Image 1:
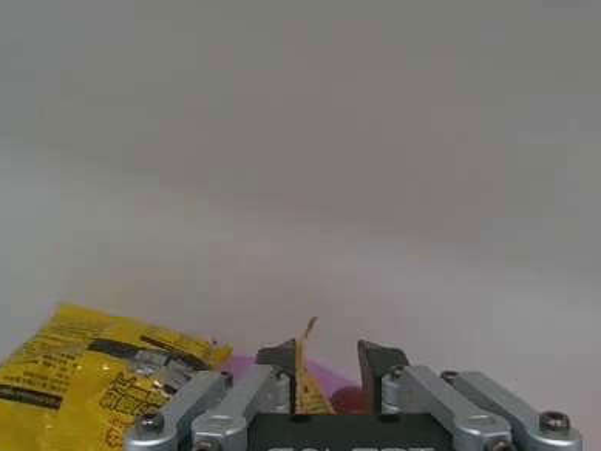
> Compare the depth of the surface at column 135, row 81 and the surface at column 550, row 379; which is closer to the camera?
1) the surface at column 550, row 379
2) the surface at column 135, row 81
2)
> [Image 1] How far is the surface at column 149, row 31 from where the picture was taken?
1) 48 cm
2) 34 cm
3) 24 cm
2)
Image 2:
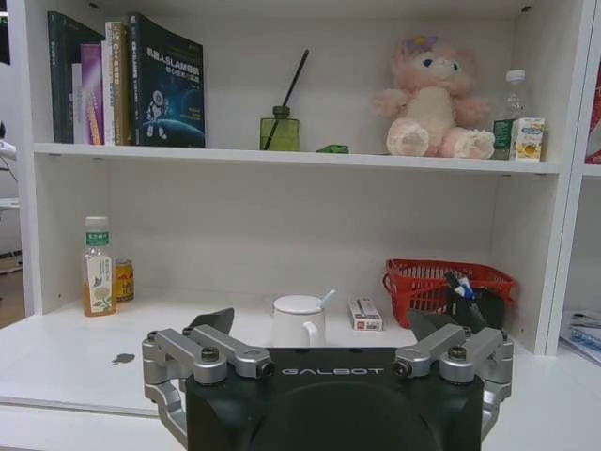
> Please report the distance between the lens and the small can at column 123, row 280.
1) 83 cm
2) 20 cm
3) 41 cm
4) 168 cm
1)
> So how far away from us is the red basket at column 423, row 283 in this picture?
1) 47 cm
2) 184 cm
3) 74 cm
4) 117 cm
3)
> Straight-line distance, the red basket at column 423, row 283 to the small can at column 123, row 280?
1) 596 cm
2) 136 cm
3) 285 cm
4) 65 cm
4)
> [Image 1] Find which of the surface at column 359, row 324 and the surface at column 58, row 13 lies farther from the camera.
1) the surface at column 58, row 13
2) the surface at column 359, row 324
2)
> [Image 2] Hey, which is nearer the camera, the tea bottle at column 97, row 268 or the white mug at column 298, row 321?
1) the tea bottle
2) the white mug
2)
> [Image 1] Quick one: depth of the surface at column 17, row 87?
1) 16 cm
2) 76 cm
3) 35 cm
3)
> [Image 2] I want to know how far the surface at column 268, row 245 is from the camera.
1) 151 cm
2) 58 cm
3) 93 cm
3)
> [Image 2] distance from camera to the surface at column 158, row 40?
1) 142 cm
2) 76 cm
2)
